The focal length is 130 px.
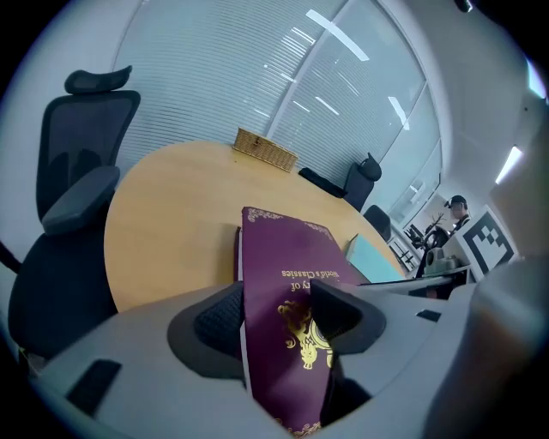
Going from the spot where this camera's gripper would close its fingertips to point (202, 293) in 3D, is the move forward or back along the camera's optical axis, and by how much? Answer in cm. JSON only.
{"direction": "back", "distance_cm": 4.6}

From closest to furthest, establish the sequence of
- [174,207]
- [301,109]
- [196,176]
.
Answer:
[174,207], [196,176], [301,109]

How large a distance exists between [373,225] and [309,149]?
104.5 cm

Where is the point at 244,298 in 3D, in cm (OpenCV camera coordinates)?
(-2.1, 5.7, 8.4)

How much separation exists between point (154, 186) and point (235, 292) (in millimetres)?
218

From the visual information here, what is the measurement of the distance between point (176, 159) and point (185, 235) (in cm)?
24.6

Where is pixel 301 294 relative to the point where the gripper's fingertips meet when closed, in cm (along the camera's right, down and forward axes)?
(1.5, 0.9, -1.1)

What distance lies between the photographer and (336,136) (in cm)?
77.4

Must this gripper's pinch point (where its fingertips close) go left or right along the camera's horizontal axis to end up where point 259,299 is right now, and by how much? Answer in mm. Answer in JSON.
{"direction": "left", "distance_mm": 19}

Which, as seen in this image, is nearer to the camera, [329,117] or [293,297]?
[293,297]

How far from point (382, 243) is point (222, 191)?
0.651 meters

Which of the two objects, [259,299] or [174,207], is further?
[174,207]

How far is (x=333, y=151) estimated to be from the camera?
84.8 cm

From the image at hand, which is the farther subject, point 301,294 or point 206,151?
point 206,151

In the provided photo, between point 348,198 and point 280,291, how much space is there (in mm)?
1072

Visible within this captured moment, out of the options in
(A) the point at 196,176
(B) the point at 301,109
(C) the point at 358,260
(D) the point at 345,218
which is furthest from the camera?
(B) the point at 301,109

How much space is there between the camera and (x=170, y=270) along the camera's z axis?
100 mm

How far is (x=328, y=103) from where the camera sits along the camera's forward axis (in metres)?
0.609

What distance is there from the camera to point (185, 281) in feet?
0.328

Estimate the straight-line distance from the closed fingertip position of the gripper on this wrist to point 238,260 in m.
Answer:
0.062

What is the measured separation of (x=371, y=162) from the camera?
840mm

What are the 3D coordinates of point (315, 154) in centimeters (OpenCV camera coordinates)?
(28.8, -46.1, 83.9)

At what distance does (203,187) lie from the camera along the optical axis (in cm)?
22.1

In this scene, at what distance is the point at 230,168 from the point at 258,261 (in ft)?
1.043

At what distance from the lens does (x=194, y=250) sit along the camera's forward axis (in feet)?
0.419

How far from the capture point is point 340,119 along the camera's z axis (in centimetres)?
69.0

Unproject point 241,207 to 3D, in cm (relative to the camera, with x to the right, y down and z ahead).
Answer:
(-5.9, -2.3, 22.7)
